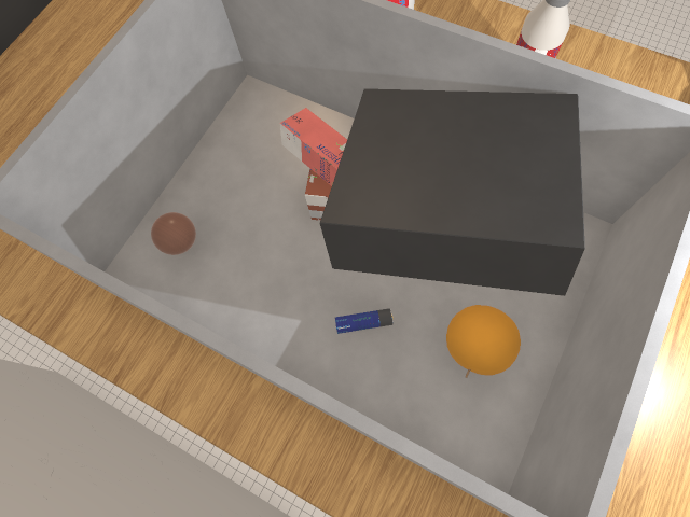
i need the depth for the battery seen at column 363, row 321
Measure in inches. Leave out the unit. 23.9
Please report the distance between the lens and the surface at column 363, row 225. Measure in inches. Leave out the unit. 17.2
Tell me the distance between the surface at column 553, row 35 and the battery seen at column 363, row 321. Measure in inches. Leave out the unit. 17.0
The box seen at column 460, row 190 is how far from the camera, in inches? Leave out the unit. 17.5
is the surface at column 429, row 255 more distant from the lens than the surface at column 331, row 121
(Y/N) N
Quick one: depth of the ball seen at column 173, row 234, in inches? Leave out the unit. 24.8
